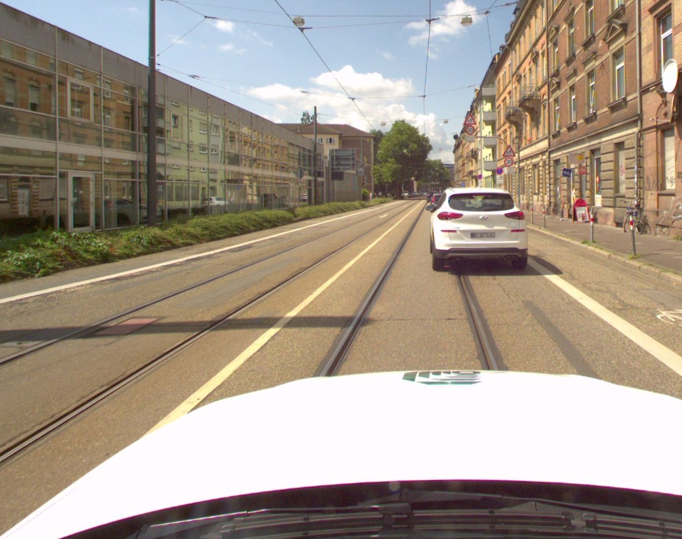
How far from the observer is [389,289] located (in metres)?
7.86

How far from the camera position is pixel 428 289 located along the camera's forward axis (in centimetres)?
776

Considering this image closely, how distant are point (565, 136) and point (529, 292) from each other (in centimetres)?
1981

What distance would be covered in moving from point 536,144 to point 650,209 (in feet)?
57.3

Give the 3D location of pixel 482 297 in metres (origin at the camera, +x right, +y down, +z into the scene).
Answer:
(2.10, 0.41, 6.91)

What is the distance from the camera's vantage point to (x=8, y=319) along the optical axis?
722 cm

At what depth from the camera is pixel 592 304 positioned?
20.4 feet

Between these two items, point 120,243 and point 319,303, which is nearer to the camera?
point 319,303

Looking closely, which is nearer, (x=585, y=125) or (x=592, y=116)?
(x=592, y=116)

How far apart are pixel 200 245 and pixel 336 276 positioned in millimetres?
8478

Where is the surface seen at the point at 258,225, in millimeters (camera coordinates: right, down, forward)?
(-3372, -1968, 21932)

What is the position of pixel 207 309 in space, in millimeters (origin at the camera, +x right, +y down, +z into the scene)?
(-1681, 466, 6991)

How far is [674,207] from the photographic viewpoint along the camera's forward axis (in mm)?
12612

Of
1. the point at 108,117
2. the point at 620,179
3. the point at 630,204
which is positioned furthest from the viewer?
the point at 108,117

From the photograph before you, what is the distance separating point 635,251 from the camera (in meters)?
10.1

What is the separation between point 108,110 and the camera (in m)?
21.8

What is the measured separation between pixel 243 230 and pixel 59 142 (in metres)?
6.63

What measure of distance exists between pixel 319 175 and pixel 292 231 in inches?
1459

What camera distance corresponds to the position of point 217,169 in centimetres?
2938

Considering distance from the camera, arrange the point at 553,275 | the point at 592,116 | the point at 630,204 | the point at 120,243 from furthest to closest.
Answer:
the point at 592,116 > the point at 630,204 > the point at 120,243 > the point at 553,275

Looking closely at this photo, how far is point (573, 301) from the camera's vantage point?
257 inches

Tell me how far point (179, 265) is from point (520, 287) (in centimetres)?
769

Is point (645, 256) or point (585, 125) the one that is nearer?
point (645, 256)
